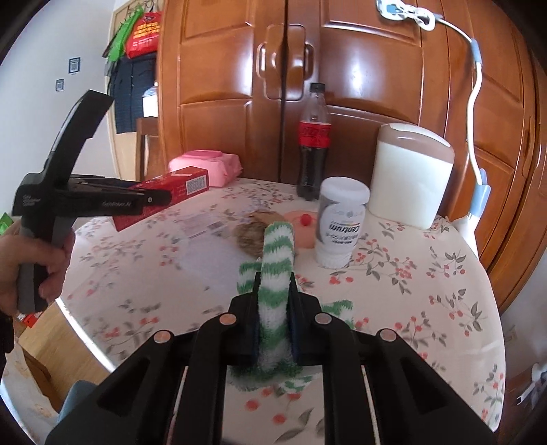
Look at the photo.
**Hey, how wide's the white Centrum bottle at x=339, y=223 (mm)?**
~55 millimetres

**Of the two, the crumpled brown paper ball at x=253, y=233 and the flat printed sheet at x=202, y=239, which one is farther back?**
the flat printed sheet

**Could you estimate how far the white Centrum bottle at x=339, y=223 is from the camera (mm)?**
~228 millimetres

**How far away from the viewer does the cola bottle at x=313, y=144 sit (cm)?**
~37.6 centimetres

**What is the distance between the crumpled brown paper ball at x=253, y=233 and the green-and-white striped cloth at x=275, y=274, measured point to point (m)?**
~0.150 metres

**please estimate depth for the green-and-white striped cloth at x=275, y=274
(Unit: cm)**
~9.9 centimetres

